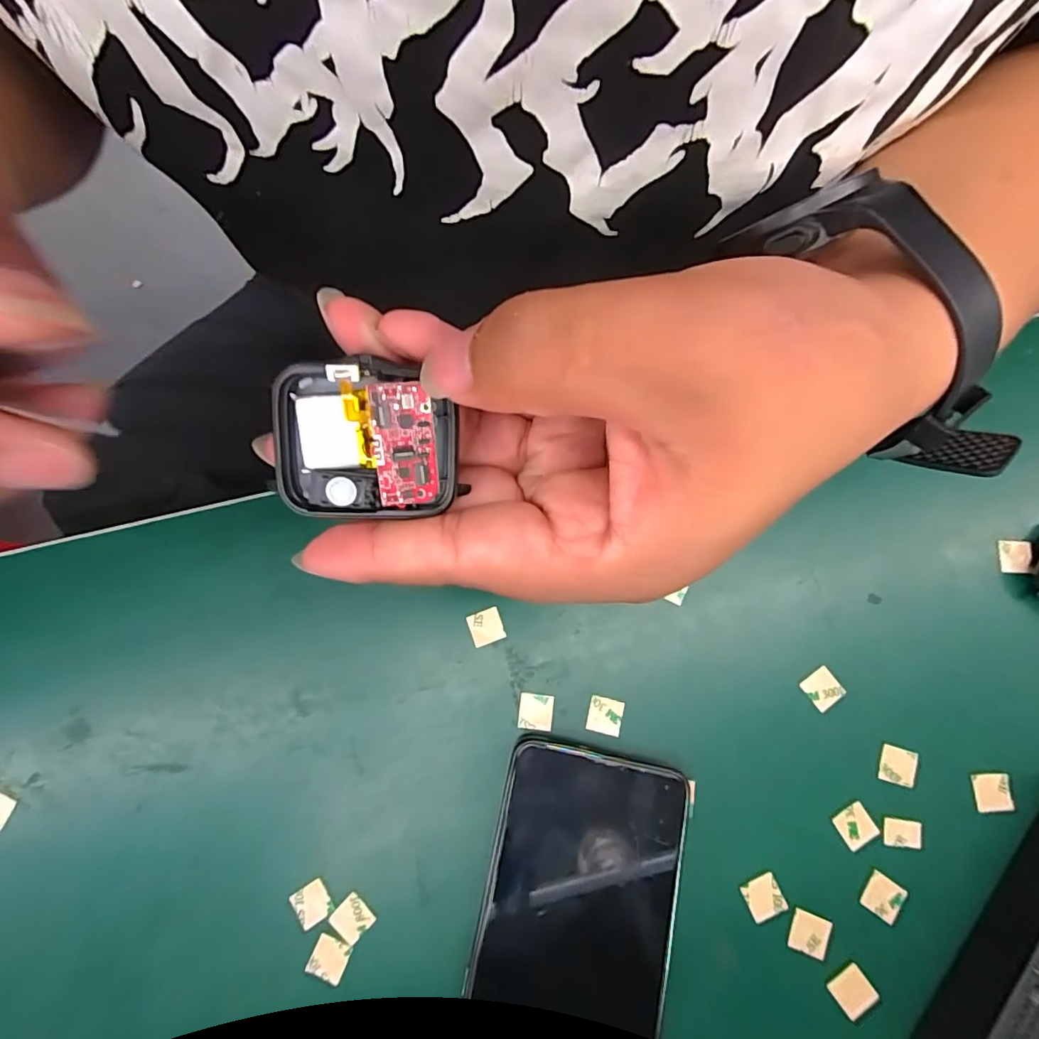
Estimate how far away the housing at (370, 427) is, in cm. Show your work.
Edges: (273, 437), (457, 437)
Real size ≈ 4.5 cm
Size in the image = 457 − 273 = 184 px
Focal length ≈ 510 px
Depth = focal length × real size / size in the image = 510 × 4.5 / 184 = 12.5 cm
